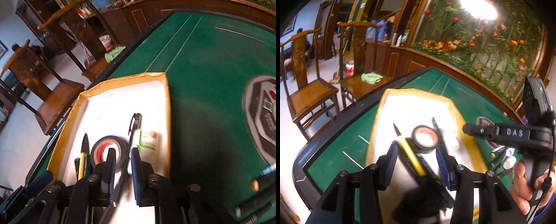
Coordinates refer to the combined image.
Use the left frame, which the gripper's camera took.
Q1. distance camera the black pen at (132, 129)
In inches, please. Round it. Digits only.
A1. 8

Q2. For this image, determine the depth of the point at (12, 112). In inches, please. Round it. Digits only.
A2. 105

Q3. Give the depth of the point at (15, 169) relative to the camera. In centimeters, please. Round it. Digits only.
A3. 138

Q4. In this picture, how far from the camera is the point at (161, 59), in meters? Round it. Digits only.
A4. 0.29

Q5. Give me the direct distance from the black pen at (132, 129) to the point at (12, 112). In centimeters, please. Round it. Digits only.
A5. 446

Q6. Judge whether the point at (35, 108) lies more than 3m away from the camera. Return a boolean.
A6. false

